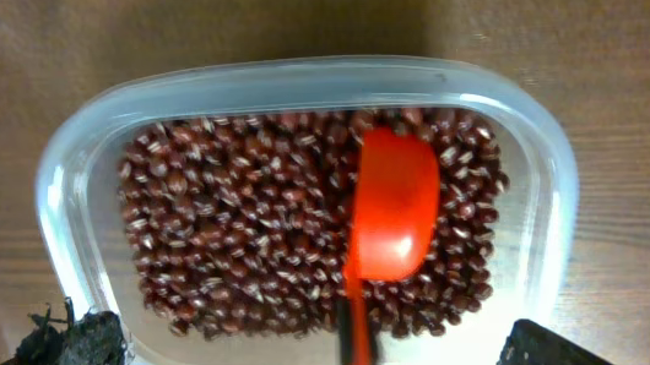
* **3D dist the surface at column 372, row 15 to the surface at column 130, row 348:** 15.9cm
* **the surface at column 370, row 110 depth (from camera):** 13.2cm
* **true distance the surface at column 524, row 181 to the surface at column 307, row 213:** 7.4cm
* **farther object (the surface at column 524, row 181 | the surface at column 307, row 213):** The surface at column 307, row 213
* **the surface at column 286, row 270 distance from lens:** 15.5cm
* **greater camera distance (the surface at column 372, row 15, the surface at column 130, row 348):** The surface at column 372, row 15
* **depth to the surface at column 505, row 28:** 16.6cm
